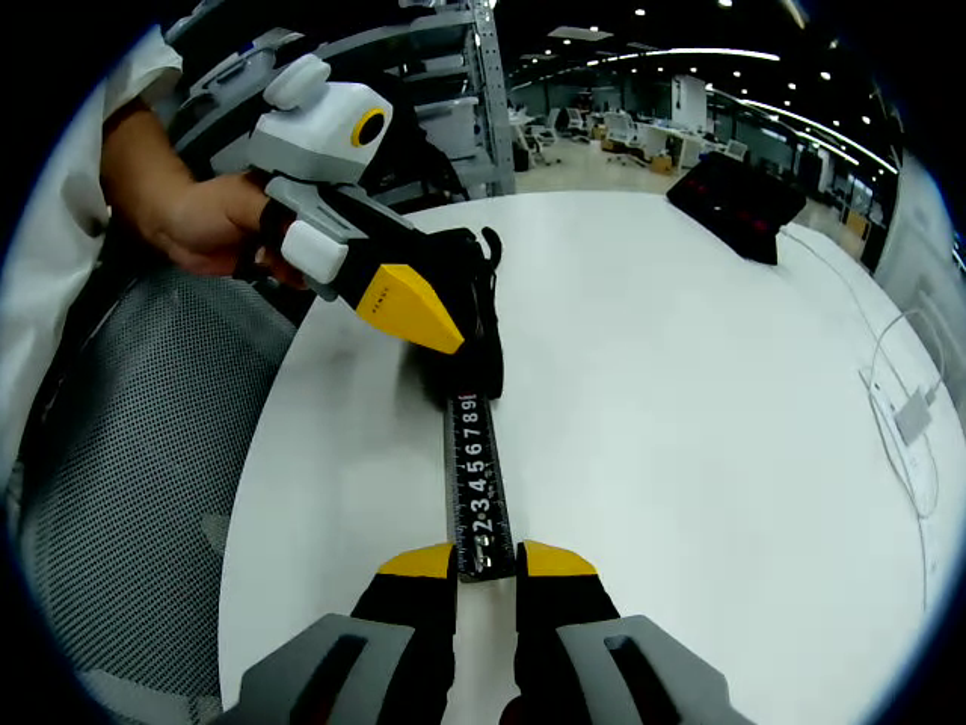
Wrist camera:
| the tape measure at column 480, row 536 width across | 2.3 cm. |
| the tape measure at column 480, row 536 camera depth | 11.3 cm. |
